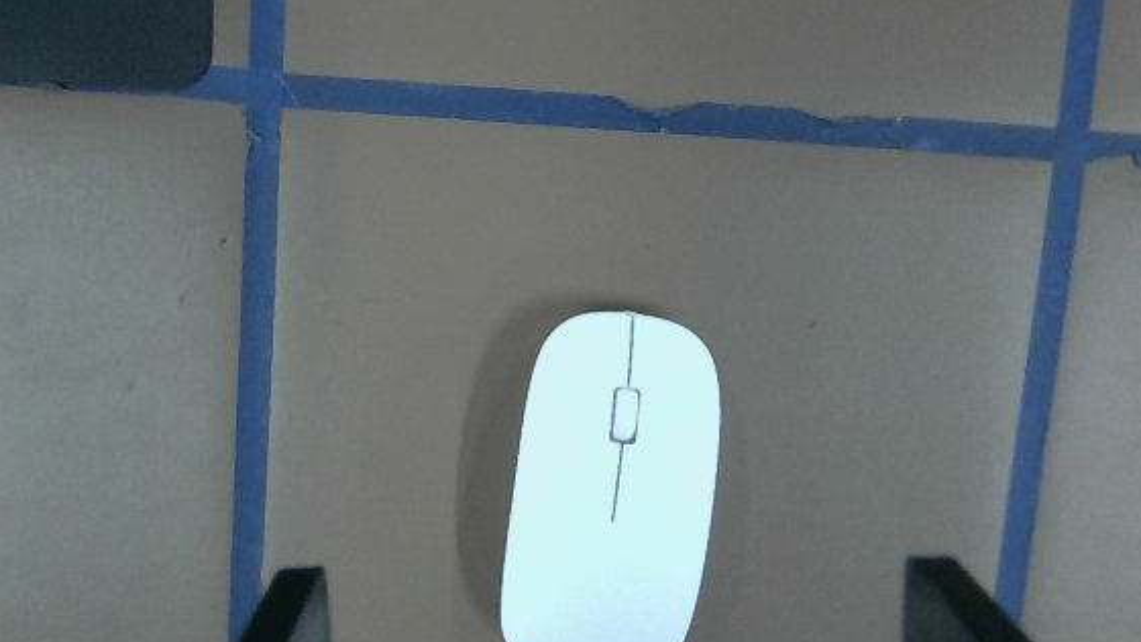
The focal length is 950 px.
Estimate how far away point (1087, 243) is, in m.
0.274
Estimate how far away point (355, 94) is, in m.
0.265
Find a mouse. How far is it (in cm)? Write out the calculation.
Position in the image: (614, 475)
Edge pixels: (513, 482), (711, 506)
Apparent span = sqrt((711 - 513)^2 + (506 - 482)^2) = 199 px
Real span: about 5.7 cm
Distance from the camera = focal length * real span / apparent span = 950 * 5.7 / 199 = 27.2 cm
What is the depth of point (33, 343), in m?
0.273
